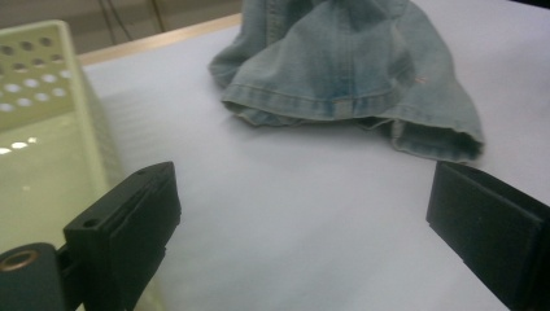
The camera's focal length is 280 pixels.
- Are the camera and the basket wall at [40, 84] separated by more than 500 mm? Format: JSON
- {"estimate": false}
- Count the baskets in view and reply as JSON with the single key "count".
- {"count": 1}
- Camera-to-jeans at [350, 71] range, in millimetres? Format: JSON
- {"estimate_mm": 231}
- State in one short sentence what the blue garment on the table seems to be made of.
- It seems to be made of denim.
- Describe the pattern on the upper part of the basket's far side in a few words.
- Rows of round holes
